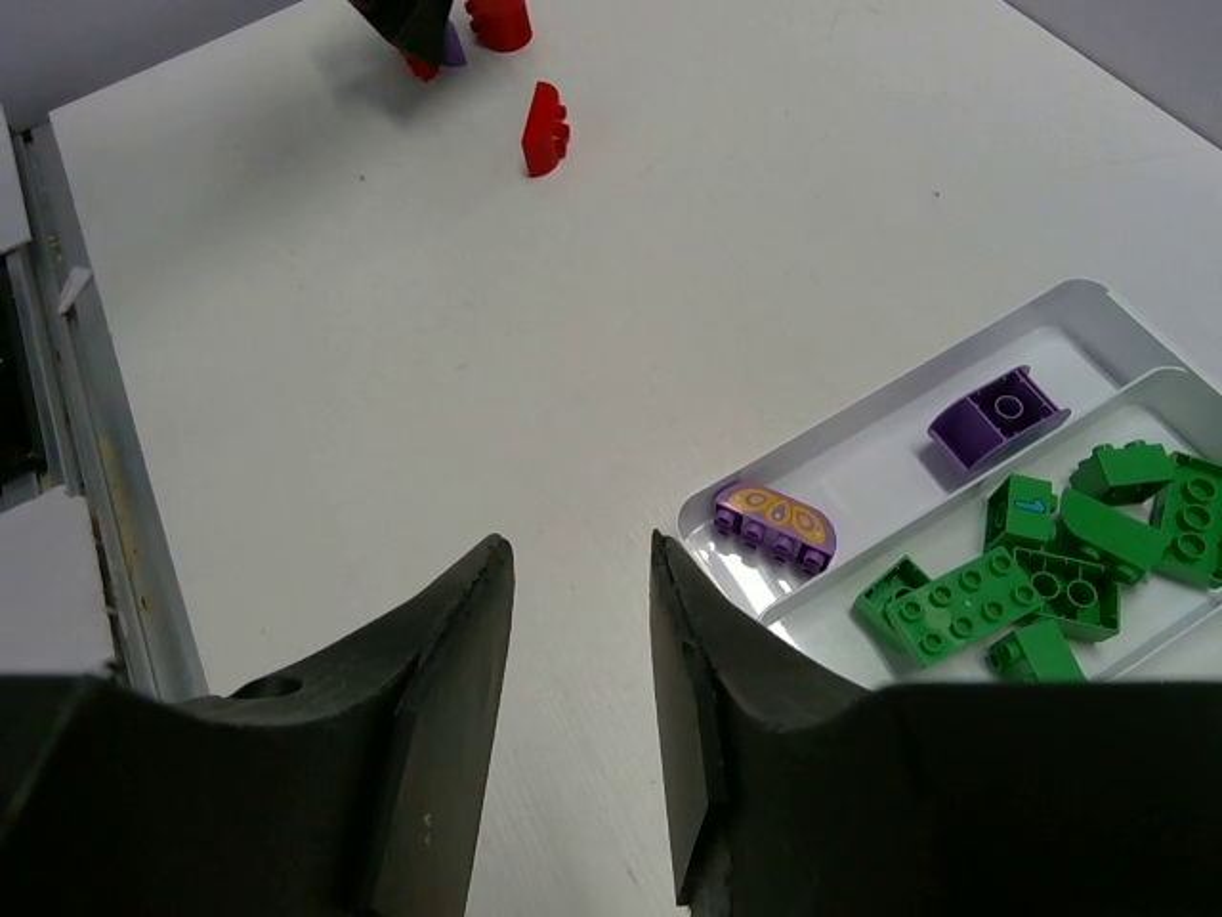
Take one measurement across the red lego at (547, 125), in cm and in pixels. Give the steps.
True size ~ 6.4 cm
Edge pixels: (538, 176), (555, 88)
Size in pixels = sqrt((555 - 538)**2 + (176 - 88)**2) = 90 px
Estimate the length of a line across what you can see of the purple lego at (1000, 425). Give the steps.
True size ~ 3.6 cm
Edge pixels: (980, 390), (1015, 451)
Size in pixels = sqrt((1015 - 980)**2 + (451 - 390)**2) = 70 px
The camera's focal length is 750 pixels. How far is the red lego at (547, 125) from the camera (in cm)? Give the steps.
Distance = focal length * true size / size in pixels = 750 * 6.4 / 90 = 53.3 cm
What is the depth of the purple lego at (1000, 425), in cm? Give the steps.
Distance = focal length * true size / size in pixels = 750 * 3.6 / 70 = 38.6 cm
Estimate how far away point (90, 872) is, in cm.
3.5
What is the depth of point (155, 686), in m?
0.404
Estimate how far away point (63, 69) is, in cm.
65.9
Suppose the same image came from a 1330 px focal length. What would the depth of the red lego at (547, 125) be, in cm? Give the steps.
Distance = focal length * true size / size in pixels = 1330 * 6.4 / 90 = 94.6 cm
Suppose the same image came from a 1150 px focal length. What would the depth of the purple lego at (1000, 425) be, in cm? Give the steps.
Distance = focal length * true size / size in pixels = 1150 * 3.6 / 70 = 59.1 cm
